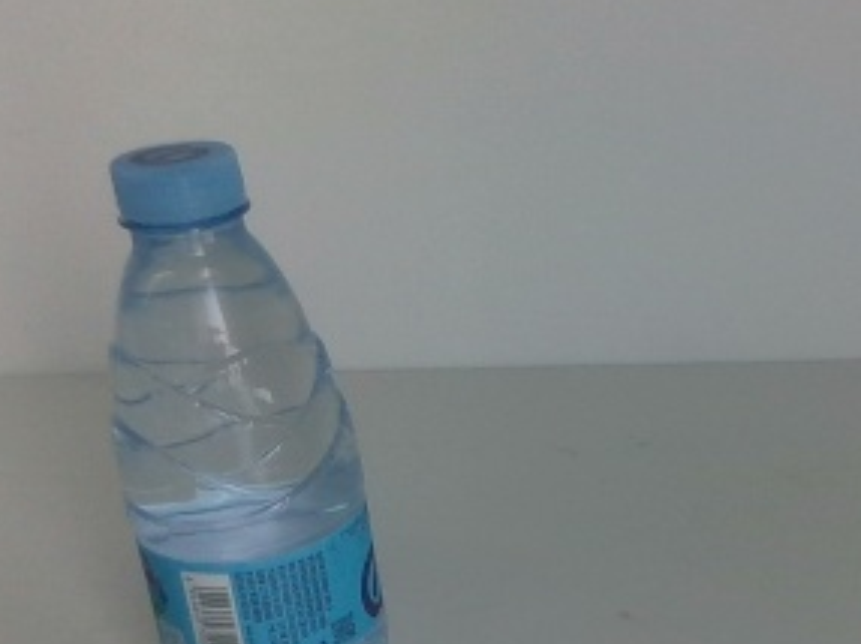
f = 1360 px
the cap at (173, 179) breadth ... 3.1 centimeters
range the bottle at (239, 467) to the printed label at (260, 618) ... 4.6 centimeters
